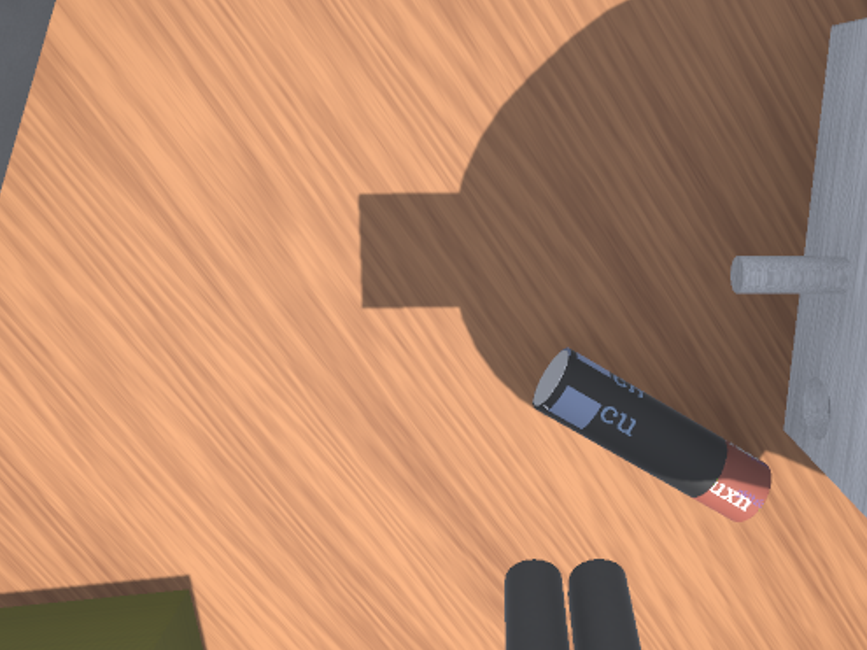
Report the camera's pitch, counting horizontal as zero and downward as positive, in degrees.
73

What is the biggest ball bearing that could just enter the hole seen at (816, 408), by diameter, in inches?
0.6

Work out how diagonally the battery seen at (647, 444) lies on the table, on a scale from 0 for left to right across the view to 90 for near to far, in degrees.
30

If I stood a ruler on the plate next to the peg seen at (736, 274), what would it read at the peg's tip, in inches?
1.0

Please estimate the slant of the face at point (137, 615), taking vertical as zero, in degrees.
0

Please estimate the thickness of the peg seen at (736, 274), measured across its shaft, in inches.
0.3

